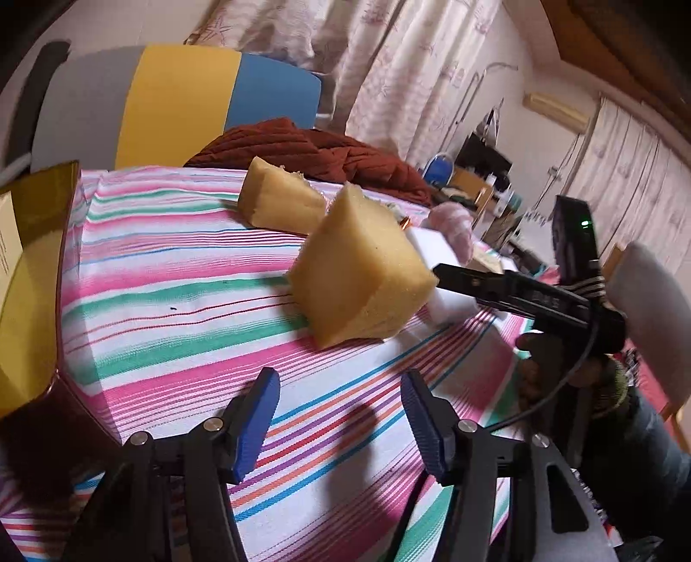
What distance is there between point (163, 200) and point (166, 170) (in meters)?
0.130

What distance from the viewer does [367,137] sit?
119.7 cm

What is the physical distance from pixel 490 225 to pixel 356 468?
259.0cm

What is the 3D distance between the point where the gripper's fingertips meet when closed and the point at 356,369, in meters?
0.026

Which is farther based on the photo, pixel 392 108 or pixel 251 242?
pixel 392 108

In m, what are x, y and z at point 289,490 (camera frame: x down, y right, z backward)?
(0.075, -0.020, -0.085)

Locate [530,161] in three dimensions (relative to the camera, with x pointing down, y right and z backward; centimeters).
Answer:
(-156.6, 213.9, -207.5)

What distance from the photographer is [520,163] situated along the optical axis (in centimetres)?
215.3

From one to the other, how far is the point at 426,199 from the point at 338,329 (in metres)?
0.749

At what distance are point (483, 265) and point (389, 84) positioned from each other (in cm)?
131.2

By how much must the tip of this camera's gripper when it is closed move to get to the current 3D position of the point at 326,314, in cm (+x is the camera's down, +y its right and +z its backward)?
(-2.7, -0.7, -2.0)

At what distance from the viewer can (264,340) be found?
0.146 m

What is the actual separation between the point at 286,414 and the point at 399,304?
8.5cm

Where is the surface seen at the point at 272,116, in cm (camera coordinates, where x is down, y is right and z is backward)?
(-69.8, -25.0, -80.0)

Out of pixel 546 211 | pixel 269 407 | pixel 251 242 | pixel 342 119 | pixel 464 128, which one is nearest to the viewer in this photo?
pixel 269 407

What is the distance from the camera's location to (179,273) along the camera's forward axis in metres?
0.158

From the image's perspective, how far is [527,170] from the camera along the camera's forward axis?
2.139 m

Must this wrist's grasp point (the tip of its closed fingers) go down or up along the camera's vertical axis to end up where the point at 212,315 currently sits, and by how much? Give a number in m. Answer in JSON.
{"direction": "up", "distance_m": 0.027}

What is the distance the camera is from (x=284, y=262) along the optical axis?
22.1cm

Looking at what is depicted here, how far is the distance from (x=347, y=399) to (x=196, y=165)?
0.510m

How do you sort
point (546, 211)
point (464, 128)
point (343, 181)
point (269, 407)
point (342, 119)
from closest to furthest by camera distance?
point (269, 407)
point (343, 181)
point (342, 119)
point (464, 128)
point (546, 211)

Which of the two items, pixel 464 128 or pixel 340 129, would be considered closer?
pixel 340 129

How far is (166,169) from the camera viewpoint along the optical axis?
0.300m

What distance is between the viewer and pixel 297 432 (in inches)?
4.26

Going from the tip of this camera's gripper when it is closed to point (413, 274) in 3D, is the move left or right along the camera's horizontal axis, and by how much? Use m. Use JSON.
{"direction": "right", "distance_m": 0.041}

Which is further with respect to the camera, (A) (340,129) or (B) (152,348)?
(A) (340,129)

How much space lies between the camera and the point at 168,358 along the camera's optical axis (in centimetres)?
11.0
